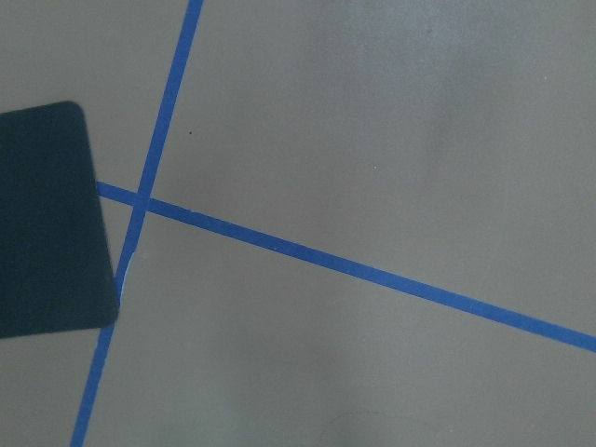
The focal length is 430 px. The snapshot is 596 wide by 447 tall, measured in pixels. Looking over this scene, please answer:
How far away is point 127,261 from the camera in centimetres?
31.2

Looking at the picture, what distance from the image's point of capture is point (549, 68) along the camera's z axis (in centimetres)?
27.6

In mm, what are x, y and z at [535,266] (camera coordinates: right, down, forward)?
(159, 30, 287)

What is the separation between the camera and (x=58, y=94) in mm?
306

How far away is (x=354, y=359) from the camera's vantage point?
30.4 cm

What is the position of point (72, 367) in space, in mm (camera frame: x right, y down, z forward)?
(-170, 110, 323)

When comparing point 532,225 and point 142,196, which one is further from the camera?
point 142,196

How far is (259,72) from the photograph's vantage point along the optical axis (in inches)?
11.53

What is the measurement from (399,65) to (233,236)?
0.161m

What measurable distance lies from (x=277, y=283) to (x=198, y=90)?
0.476ft

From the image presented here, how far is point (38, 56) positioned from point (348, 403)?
333 mm

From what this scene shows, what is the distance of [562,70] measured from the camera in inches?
10.86

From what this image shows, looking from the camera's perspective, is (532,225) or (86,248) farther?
(86,248)

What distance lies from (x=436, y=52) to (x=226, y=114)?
0.145 metres

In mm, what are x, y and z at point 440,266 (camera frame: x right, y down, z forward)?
(97, 31, 293)

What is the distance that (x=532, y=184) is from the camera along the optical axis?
283 millimetres

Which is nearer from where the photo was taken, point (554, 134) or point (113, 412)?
point (554, 134)

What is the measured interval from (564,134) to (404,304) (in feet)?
0.502

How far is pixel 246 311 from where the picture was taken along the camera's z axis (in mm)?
307

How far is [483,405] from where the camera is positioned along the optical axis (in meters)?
0.298

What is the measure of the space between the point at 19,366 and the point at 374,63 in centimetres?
34.4
